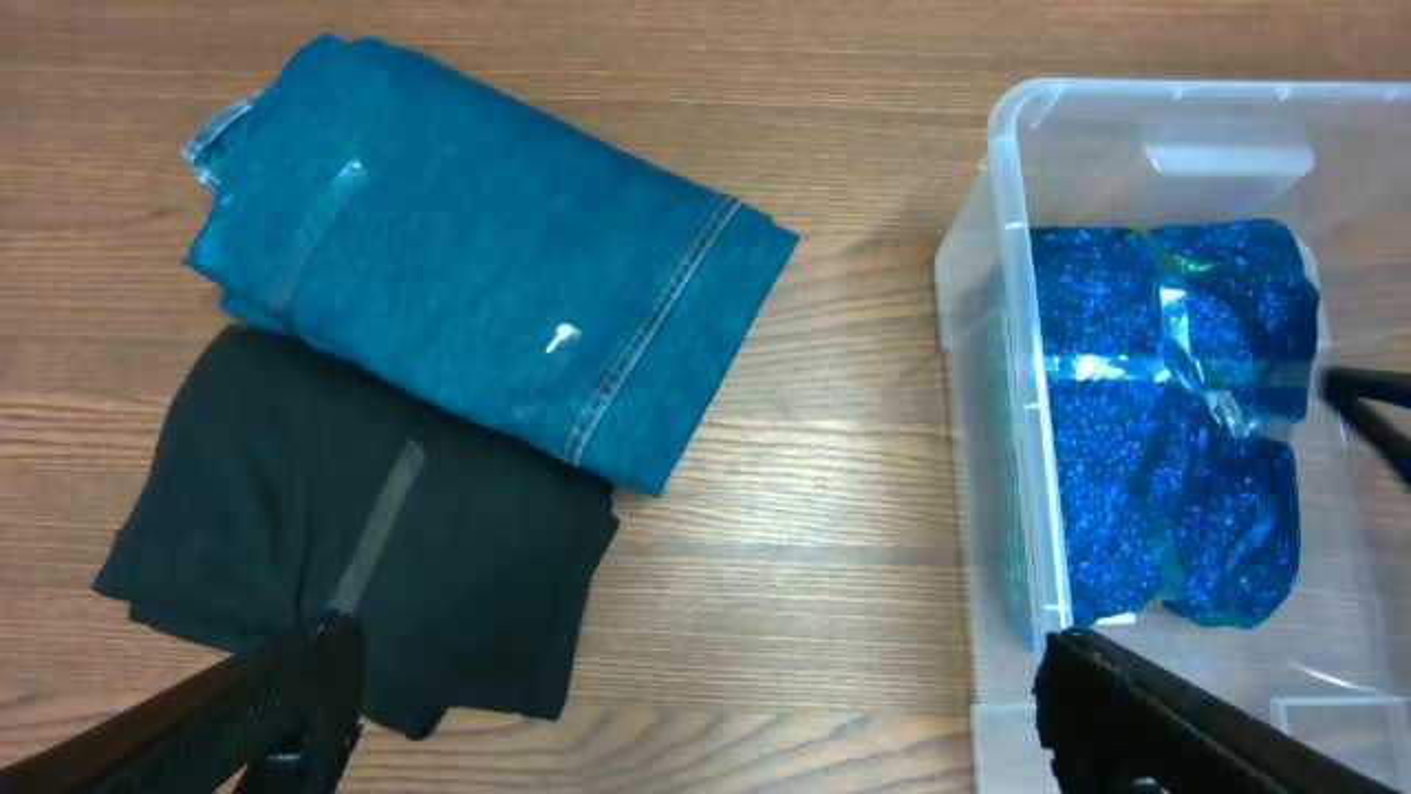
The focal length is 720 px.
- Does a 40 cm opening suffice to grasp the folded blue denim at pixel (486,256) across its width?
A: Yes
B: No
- A
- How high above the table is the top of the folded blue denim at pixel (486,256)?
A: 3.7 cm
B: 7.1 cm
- B
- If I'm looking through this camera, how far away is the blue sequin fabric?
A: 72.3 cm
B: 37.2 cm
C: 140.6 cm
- B
